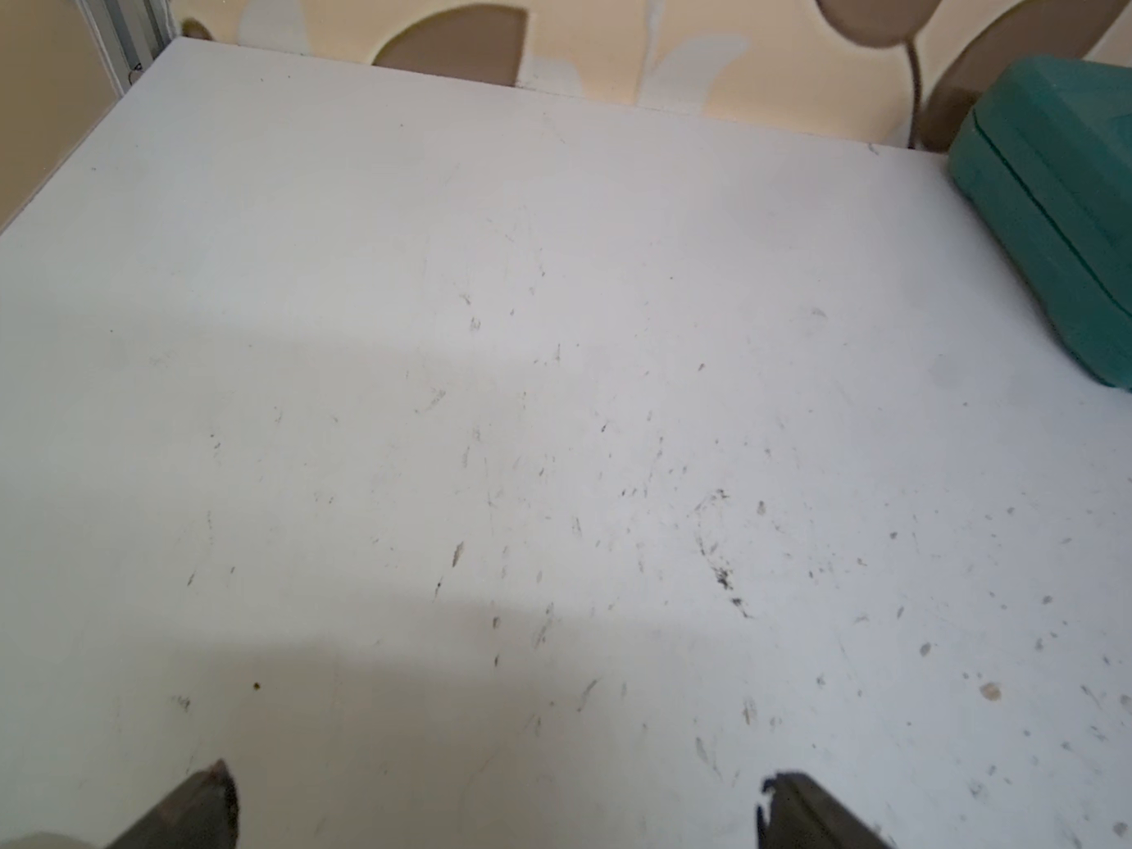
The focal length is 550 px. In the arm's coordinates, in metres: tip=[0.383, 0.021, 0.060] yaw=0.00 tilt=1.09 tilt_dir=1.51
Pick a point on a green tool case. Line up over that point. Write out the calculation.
Green tool case: at (1123, 172)
Spot straight below the gripper: (481, 830)
Error right in the picture ≈ 0.274 m
Error up in the picture ≈ 0.231 m
Picture right, in the arm's axes = (cos(yaw), sin(yaw)) = (cos(0.00), sin(0.00)) = (1.000, 0.000)
Picture up, in the arm's axes = (-sin(yaw), cos(yaw)) = (0.000, 1.000)
Move = error right × picture right + error up × picture up = 0.274 × (1.000, 0.000) + 0.231 × (0.000, 1.000) = (0.274, 0.231) m
Target = tip + move = (0.383, 0.021) + (0.274, 0.231) = (0.657, 0.252) m
Length of the move = √(0.274² + 0.231²) = 0.358 m
Already lined up (within 0.02 m)? 0.358 ≥ 0.02, so no
